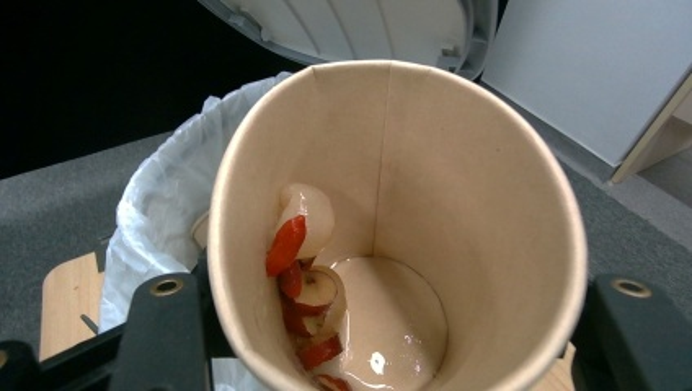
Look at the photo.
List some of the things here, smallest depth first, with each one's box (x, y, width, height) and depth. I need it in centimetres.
white plastic bag: [100, 73, 189, 316], 23.9 cm
wooden board: [39, 253, 535, 138], 43.9 cm
white cabinet: [483, 0, 209, 168], 128.6 cm
wooden board: [610, 72, 82, 112], 129.6 cm

